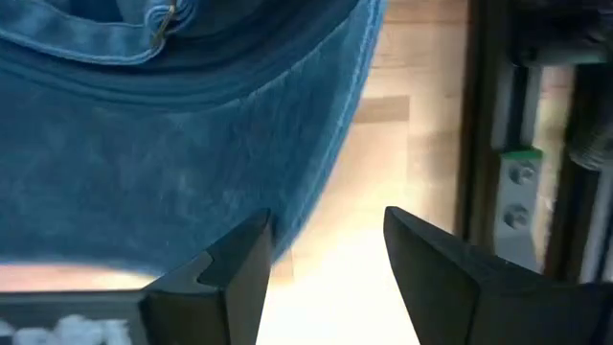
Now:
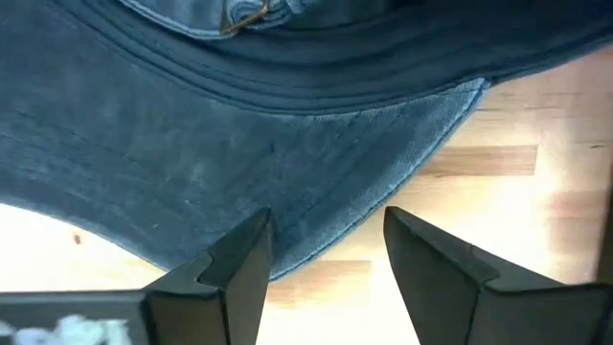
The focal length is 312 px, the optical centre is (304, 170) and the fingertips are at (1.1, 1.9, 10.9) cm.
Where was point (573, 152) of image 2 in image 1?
[433, 101]
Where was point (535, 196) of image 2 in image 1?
[410, 138]
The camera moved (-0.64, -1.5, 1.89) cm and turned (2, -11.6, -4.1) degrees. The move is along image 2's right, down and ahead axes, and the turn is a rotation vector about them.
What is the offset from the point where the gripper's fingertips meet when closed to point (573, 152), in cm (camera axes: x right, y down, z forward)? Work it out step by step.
Match in image 1: (433, 101)
Lens distortion: small
Corrected for the turn = (433, 101) rotated by (-2, 11.6, 4.1) degrees = (519, 118)
Disparity in x = 519 - 573 = -54 px
Pixels from centre = 519 - 304 = 215 px
Depth = (focal length * move right - pixels from centre * move ahead) / disparity = (312 * (-0.64) - 215 * 1.89) / (-54) = (-199.68 - 406.35) / (-54) = -606.03 / (-54) = 11.2 cm
Right of the camera ~ 9.8 cm
Down from the camera ~ -0.6 cm
From the fingertips = (right, down, depth) - fingertips = (9.8, -0.6, 11.2) - (1.1, 1.9, 10.9) = (8.7, -2.5, 0.3) cm
Would the fingertips close on that exact spot? no
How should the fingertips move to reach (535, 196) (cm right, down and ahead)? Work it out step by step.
Match in image 1: (410, 138)
Lens distortion: small
Corrected for the turn = (410, 138) rotated by (-2, 11.6, 4.1) degrees = (488, 157)
Disparity in x = 488 - 535 = -47 px
Pixels from centre = 488 - 304 = 184 px
Depth = (focal length * move right - pixels from centre * move ahead) / disparity = (312 * (-0.64) - 184 * 1.89) / (-47) = (-199.68 - 347.76) / (-47) = -547.44 / (-47) = 11.6 cm
Right of the camera = (x - centre x) * depth / focal length = (535 - 304) * 11.6 / 312 = 8.6 cm
Down from the camera = (y - centre y) * depth / focal length = (196 - 170) * 11.6 / 312 = 1.0 cm
From the fingertips = (right, down, depth) - fingertips = (8.6, 1.0, 11.6) - (1.1, 1.9, 10.9) = (7.5, -0.9, 0.7) cm
Would the fingertips close on that exact spot? no
